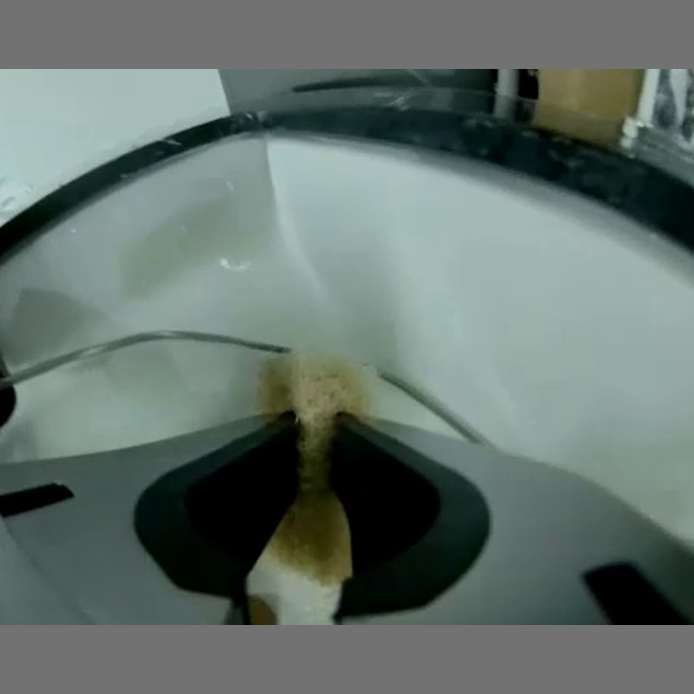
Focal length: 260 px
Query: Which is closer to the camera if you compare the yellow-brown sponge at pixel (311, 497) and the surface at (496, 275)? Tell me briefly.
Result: The nearer one is the surface at (496, 275).
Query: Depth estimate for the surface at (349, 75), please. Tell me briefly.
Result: Somewhere near 23.5 centimetres.
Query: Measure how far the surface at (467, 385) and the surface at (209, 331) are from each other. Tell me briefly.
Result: They're about 15.4 centimetres apart.
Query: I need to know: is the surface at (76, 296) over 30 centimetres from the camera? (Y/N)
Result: N.
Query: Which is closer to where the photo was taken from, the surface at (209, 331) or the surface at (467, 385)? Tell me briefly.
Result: That would be the surface at (467, 385).
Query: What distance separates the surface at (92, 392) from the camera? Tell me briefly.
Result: That's 12.2 centimetres.
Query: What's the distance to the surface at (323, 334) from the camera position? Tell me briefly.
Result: 18.1 centimetres from the camera.
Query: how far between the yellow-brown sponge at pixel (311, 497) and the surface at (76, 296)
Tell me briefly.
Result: approx 17.6 centimetres
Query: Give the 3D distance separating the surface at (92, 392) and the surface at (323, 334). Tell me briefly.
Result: My estimate is 15.5 centimetres.
